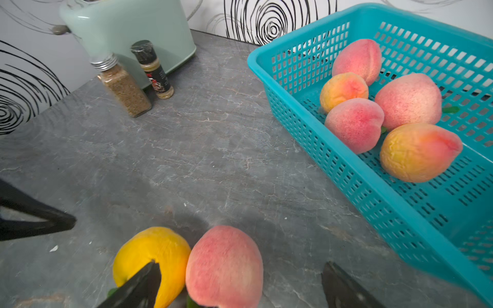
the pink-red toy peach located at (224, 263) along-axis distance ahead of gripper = 3 centimetres
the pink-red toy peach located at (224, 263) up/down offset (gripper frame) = down 6 centimetres
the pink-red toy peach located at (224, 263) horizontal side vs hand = left
